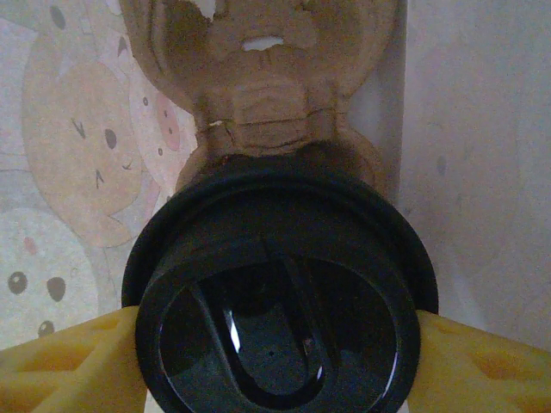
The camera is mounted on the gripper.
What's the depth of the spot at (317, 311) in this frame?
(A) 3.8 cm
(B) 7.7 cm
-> B
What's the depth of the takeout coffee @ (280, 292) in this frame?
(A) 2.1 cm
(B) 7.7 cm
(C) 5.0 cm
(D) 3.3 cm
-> B
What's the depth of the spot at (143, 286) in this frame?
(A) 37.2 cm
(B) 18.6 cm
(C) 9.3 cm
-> C
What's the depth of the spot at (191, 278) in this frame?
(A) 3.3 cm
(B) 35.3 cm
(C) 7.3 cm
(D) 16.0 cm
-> C
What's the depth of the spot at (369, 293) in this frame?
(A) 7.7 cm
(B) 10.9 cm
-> A
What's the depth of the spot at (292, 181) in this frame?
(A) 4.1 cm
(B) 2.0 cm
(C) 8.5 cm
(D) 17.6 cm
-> C
